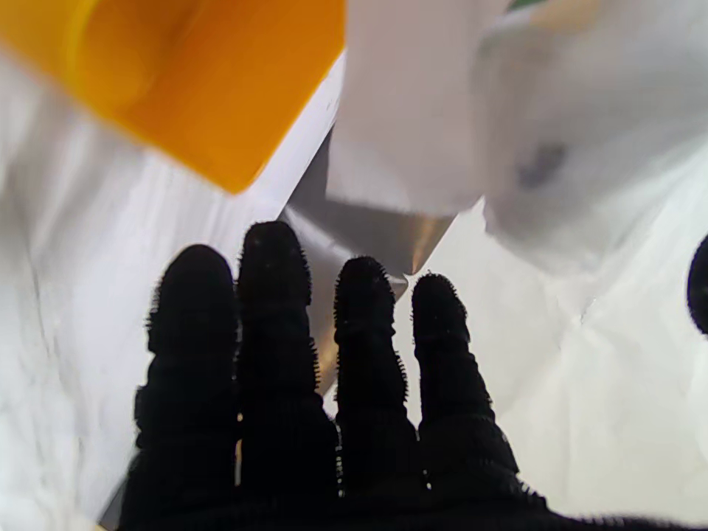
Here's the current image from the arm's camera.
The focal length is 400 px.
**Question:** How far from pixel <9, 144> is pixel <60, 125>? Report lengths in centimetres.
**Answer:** Around 1.8 centimetres.

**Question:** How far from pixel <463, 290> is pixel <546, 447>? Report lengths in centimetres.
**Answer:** Around 21.7 centimetres.

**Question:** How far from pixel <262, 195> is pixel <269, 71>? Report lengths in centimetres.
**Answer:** Around 23.7 centimetres.

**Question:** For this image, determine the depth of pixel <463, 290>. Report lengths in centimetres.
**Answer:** Around 47.4 centimetres.

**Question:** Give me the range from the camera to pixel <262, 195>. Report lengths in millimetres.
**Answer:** I'd say 405 millimetres.

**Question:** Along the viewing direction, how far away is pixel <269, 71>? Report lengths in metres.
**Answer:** 0.175 metres, roughly.

